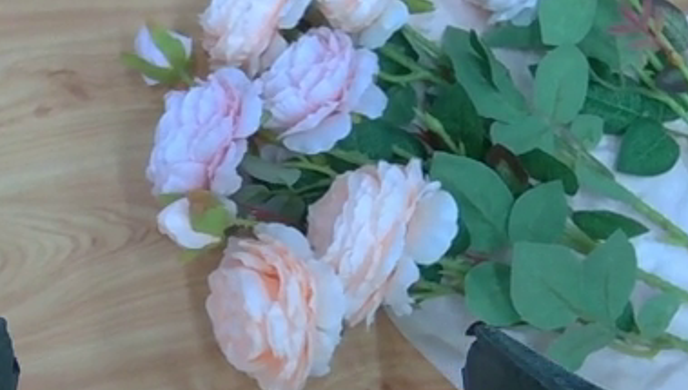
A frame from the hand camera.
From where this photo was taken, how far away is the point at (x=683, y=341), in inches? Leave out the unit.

16.1

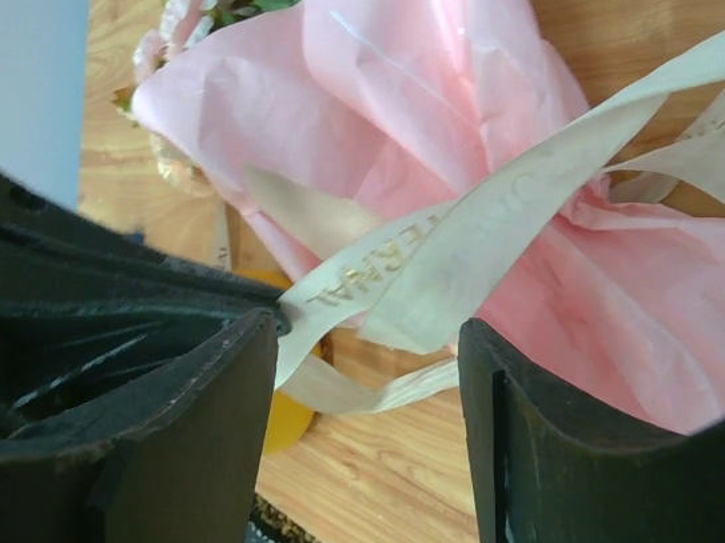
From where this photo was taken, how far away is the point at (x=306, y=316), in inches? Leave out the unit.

7.2

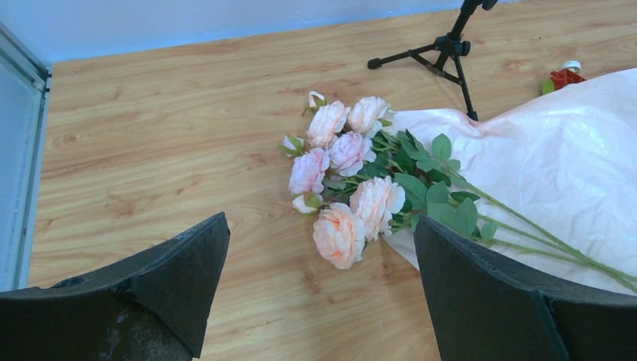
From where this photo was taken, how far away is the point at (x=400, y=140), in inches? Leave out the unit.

17.4

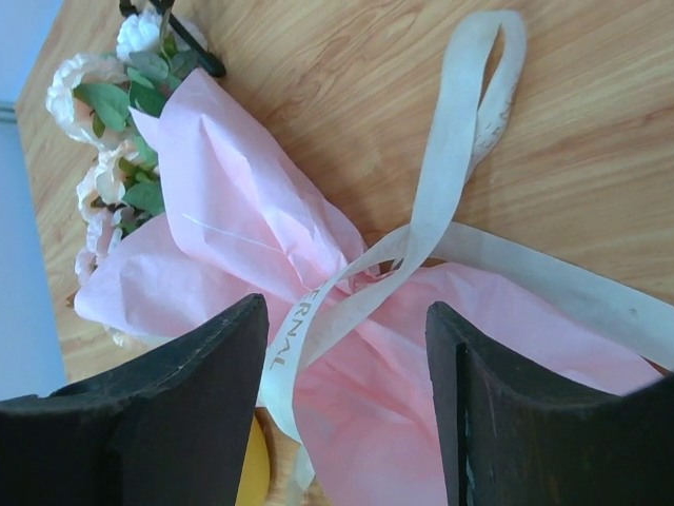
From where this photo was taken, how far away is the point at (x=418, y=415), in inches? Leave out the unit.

8.8

